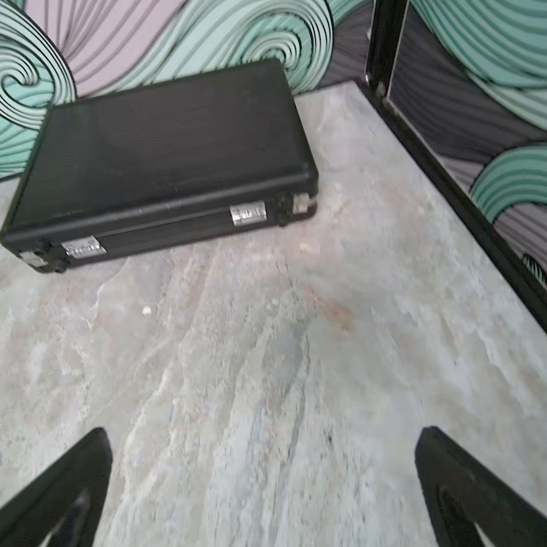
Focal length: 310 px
The distance from the camera to the black hard case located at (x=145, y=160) is 0.308 meters.
With respect to the gripper tips, the lateral displacement of the black hard case is 0.115 meters left.
To point right at the black hard case, the image-frame shift for the gripper is up.
